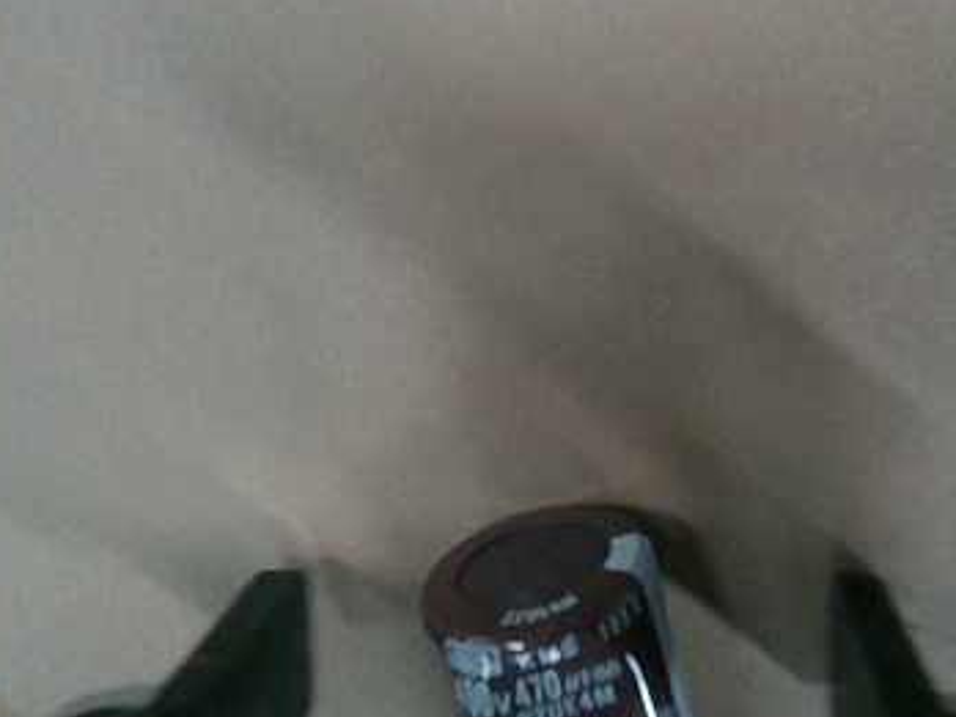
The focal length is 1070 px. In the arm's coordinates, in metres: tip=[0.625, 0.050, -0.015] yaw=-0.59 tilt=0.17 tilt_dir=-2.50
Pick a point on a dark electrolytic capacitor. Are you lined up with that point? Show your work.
Dark electrolytic capacitor: at (545, 611)
Going straight down, the gripper lands at: (568, 647)
Error right in the image ≈ 0.002 m
Error up in the image ≈ 0.028 m
Image right, in the arm's axes = (cos(yaw), sin(yaw)) = (cos(-0.59), sin(-0.59)) = (0.831, -0.556)
Image up, in the arm's axes = (-sin(yaw), cos(yaw)) = (0.556, 0.831)
Move = error right × image right + error up × image up = 0.002 × (0.831, -0.556) + 0.028 × (0.556, 0.831) = (0.017, 0.022) m
New position = tip + move = (0.625, 0.050) + (0.017, 0.022) = (0.642, 0.072) m
Length of the move = √(0.017² + 0.022²) = 0.028 m
Lined up (within 0.02 m)? 0.028 ≥ 0.02, so no
